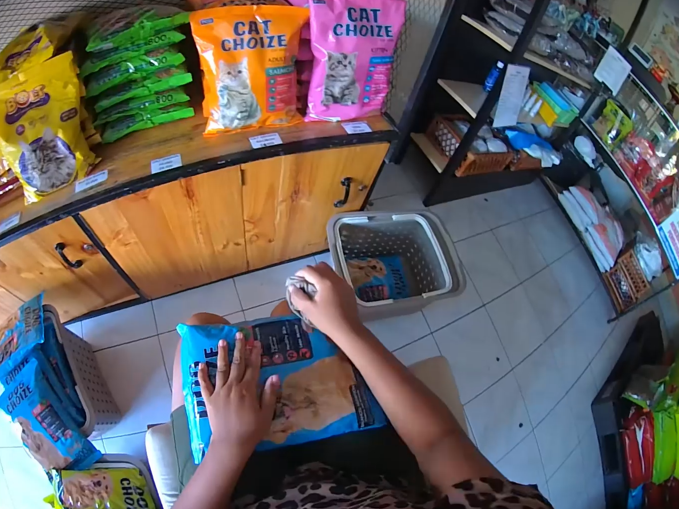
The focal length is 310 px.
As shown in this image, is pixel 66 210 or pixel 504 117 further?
pixel 504 117

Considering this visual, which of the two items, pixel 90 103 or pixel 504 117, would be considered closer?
pixel 90 103

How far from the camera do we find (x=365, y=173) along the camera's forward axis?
2.581 feet

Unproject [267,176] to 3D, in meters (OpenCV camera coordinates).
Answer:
(-0.154, -0.172, 0.643)

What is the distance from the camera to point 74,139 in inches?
14.82

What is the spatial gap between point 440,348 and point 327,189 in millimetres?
676

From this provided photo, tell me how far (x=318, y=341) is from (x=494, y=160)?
1194 millimetres

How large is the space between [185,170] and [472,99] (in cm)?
108.6

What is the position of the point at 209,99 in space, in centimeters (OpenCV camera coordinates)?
(-24.2, -30.7, 50.8)

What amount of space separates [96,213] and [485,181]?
5.022 ft

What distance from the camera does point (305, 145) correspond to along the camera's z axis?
1.957 feet

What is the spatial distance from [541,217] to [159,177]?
70.16 inches

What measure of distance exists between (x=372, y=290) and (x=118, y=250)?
0.74 m

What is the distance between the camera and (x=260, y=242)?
874mm

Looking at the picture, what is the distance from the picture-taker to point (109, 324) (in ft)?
2.70

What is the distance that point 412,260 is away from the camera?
1.12 meters

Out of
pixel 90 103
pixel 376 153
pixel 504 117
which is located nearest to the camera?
pixel 90 103

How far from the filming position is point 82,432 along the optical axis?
0.44 m

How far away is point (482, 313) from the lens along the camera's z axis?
3.759 feet

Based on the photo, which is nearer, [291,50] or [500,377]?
[291,50]

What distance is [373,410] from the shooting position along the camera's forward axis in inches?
16.33

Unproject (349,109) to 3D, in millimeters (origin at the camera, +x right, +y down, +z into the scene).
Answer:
(29, -312, 617)

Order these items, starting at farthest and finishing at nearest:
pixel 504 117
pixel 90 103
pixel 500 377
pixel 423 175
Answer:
pixel 423 175 → pixel 500 377 → pixel 504 117 → pixel 90 103
